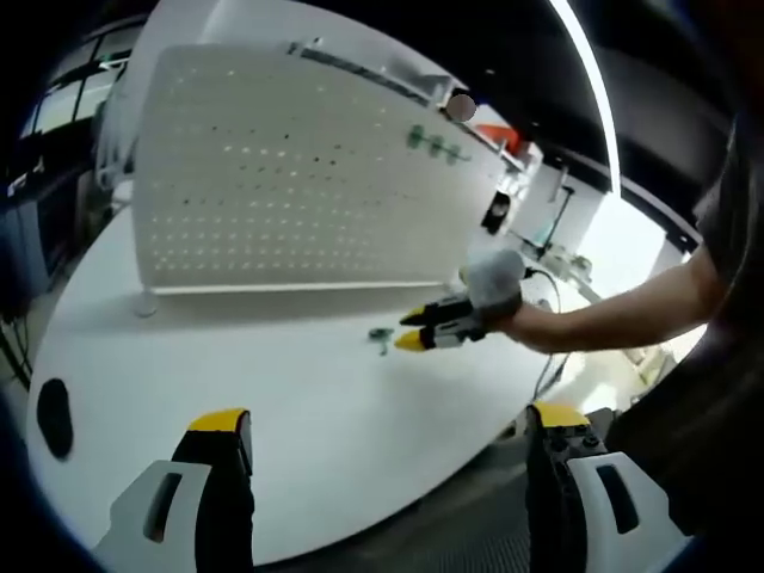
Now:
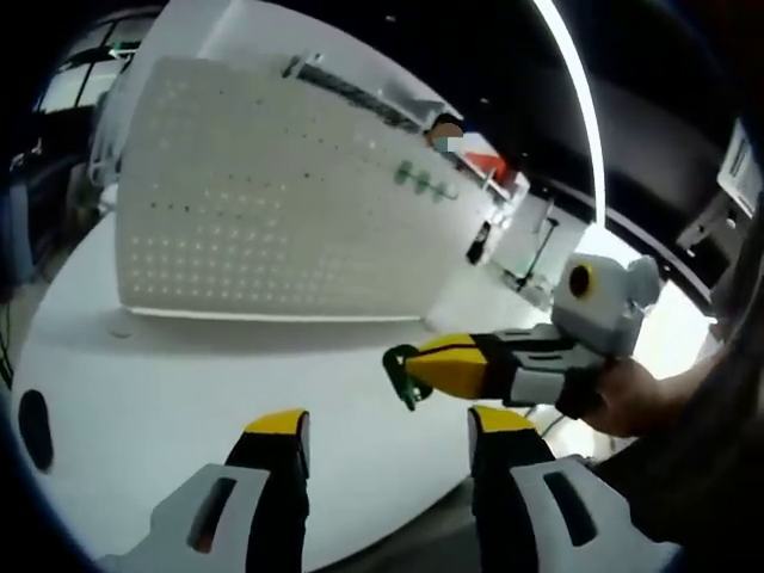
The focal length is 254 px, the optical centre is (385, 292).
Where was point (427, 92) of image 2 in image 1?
[433, 67]
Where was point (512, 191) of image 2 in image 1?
[526, 161]
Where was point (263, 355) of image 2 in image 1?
[287, 322]
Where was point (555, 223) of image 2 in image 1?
[571, 192]
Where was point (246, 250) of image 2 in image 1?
[266, 220]
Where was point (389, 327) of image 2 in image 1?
[412, 293]
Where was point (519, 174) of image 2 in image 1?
[532, 145]
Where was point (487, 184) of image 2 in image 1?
[500, 154]
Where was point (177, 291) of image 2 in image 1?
[198, 267]
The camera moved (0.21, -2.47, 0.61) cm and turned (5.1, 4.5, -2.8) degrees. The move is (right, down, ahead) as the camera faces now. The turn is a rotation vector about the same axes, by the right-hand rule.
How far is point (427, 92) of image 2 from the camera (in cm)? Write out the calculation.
Same point in image 1: (433, 67)
Lens distortion: too large to triangulate
Depth by eye ≈ 255.5 cm
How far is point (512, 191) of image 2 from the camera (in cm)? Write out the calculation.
Same point in image 1: (526, 161)
Lens distortion: too large to triangulate
Depth by eye ≈ 415.4 cm
